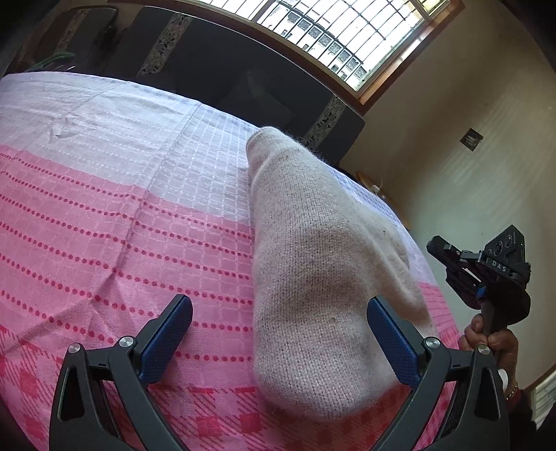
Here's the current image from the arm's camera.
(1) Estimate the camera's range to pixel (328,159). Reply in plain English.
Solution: Pixel (328,159) sits 49.2 inches from the camera.
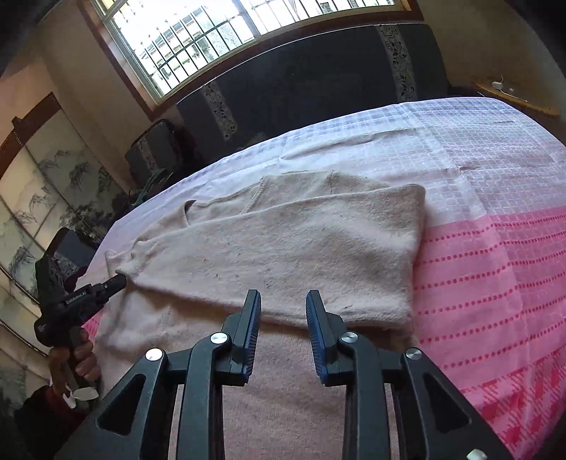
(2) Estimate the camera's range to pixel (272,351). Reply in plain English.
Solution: Pixel (272,351) sits 5.6 inches from the camera.
